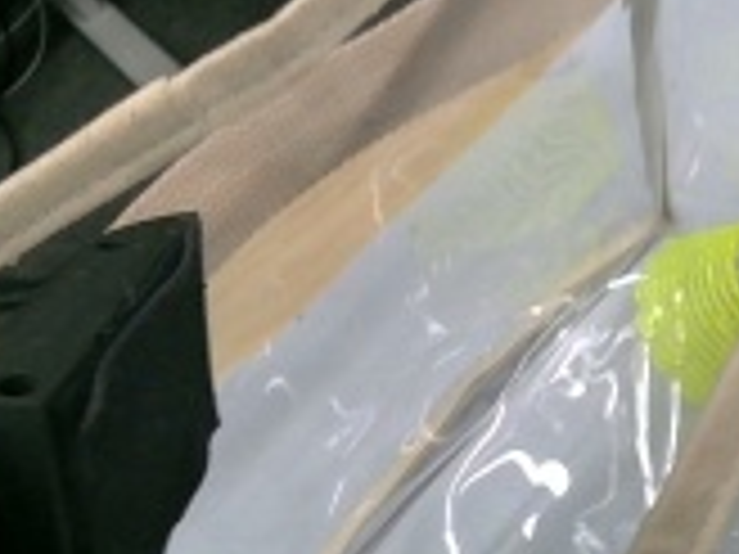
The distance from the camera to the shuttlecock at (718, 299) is 0.32 m.
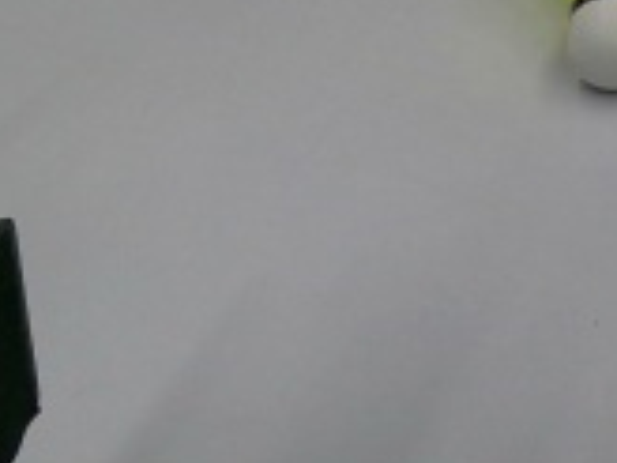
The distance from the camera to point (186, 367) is 0.19 m.
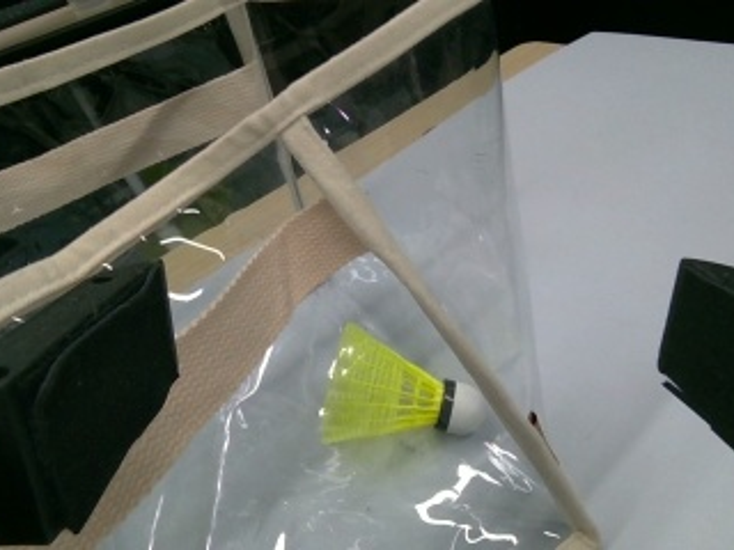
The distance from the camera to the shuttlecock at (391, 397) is 0.25 m.
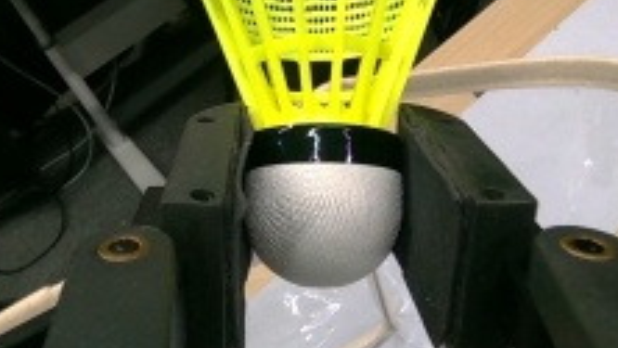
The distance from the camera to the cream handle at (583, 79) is 0.20 m.
